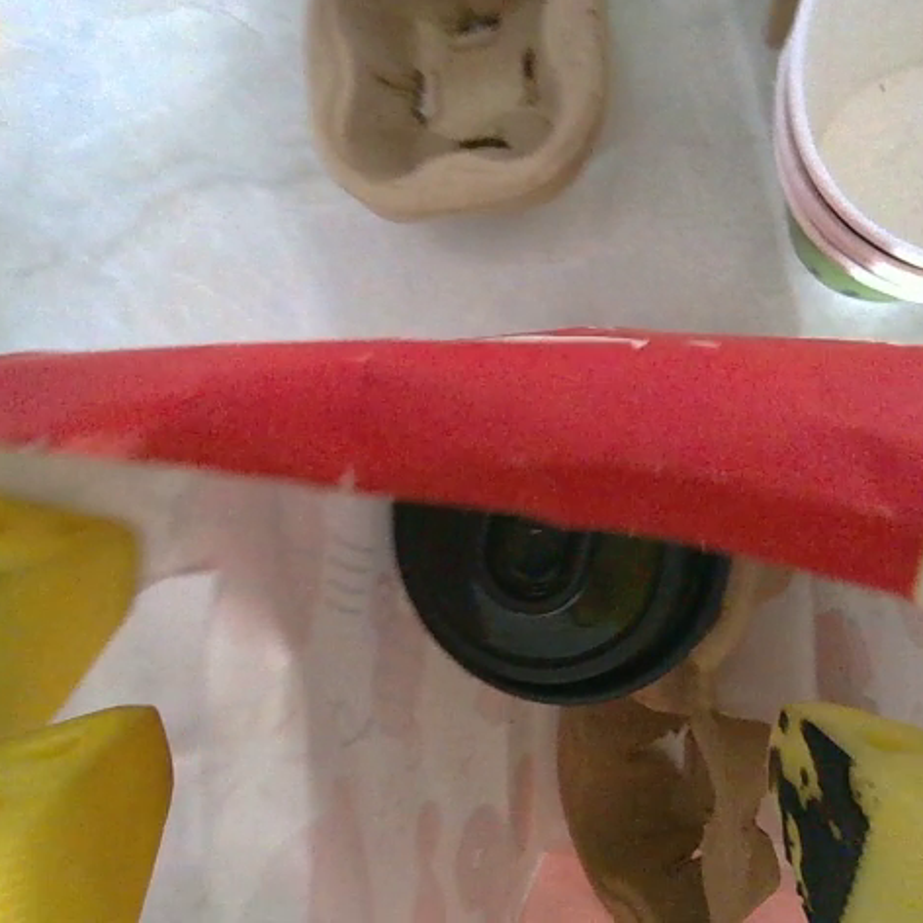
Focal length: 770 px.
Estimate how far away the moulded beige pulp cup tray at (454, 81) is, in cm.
28.1
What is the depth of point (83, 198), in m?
0.39
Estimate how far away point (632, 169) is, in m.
0.30
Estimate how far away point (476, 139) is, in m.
0.30
